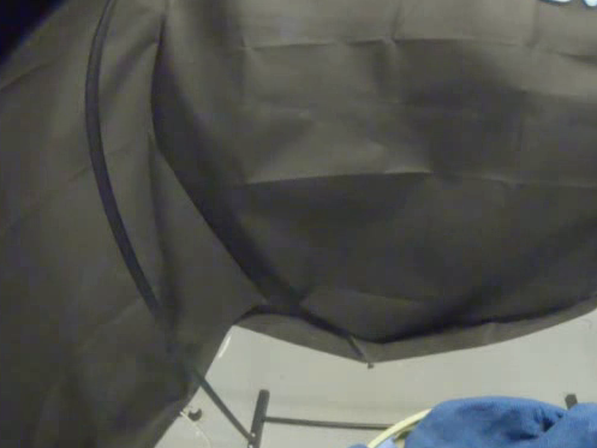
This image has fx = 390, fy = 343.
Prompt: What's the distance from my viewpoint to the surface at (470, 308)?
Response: Somewhere near 1006 millimeters.

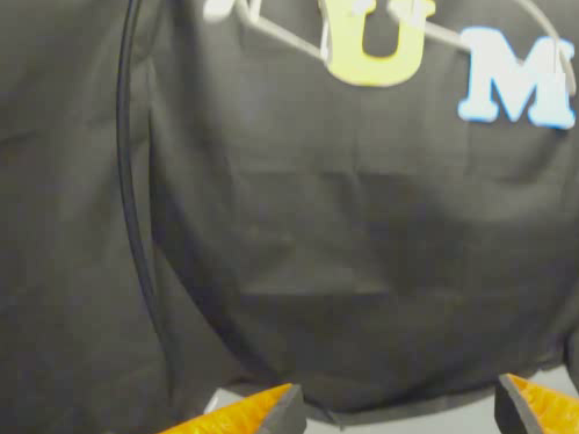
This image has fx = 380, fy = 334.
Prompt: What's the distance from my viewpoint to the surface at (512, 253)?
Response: Somewhere near 938 millimeters.

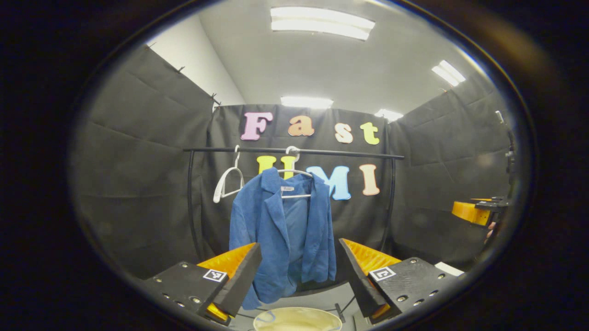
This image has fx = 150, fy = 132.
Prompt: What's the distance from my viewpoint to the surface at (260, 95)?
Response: Somewhere near 3048 millimeters.

